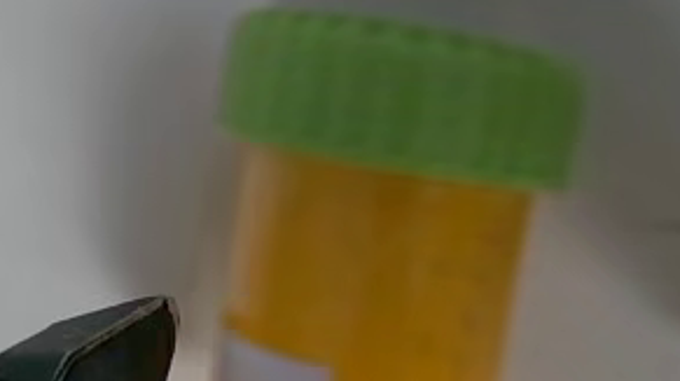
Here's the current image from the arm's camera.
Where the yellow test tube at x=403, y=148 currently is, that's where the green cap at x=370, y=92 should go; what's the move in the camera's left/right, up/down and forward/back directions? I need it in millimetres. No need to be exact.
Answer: Right 3 millimeters; down 5 millimeters; back 0 millimeters
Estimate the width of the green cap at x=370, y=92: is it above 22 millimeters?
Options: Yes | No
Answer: No
